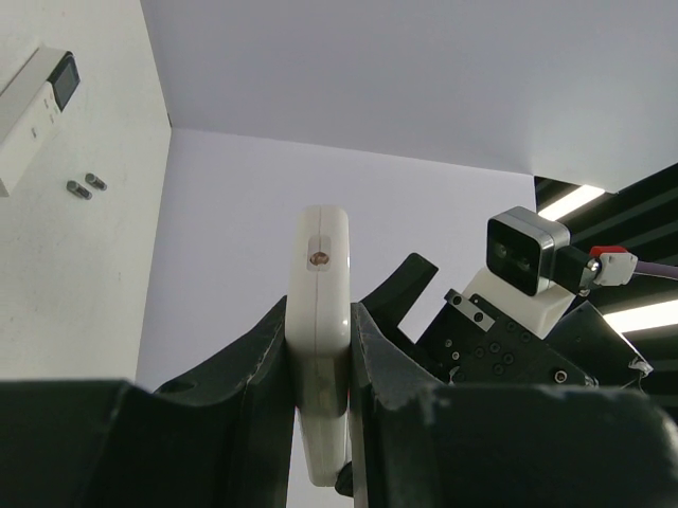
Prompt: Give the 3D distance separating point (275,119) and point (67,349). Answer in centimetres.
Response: around 63.3 cm

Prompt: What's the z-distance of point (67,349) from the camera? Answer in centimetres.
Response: around 43.7 cm

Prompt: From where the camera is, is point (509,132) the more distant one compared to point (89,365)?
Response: yes

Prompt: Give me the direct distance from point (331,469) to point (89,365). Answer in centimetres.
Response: around 46.3 cm

